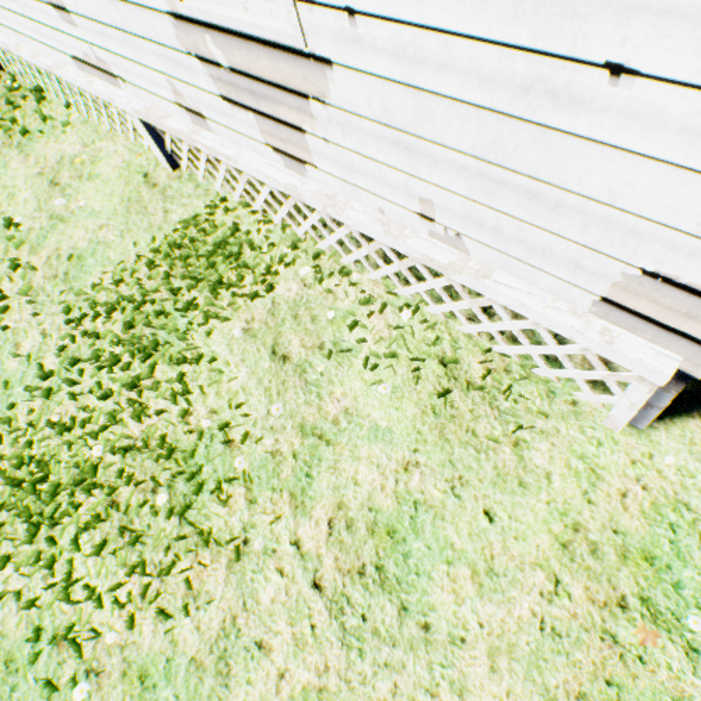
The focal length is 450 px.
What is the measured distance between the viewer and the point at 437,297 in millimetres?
3453

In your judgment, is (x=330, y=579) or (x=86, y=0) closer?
(x=330, y=579)

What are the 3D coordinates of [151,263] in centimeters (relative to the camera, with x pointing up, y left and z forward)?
(81, 184, 426)

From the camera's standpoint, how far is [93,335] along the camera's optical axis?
3.88 meters

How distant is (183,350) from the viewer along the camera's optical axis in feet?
11.9

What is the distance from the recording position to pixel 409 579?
2.59 metres

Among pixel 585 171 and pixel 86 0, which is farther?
pixel 86 0

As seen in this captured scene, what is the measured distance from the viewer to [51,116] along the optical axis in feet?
20.3

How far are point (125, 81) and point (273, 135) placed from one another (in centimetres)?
205

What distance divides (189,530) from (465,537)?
1.73 metres

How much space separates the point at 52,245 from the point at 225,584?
396 centimetres

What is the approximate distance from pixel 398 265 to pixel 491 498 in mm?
1675

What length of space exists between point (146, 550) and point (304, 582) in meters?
1.07

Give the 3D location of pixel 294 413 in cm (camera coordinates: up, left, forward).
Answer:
(-45, 40, 324)

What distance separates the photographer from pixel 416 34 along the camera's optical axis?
1.62 m

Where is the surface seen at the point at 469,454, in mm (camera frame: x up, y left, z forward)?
(-662, -763, 2825)

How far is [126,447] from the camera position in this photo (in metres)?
3.24

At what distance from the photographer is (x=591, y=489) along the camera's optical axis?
256 cm

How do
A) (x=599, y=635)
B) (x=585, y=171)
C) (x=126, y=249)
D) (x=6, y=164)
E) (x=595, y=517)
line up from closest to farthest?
(x=585, y=171) < (x=599, y=635) < (x=595, y=517) < (x=126, y=249) < (x=6, y=164)

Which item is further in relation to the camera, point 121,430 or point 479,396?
point 121,430

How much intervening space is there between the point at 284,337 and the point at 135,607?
2.00 m

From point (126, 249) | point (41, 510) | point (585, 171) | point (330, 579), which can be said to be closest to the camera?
point (585, 171)

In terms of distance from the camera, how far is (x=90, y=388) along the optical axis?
3591 millimetres
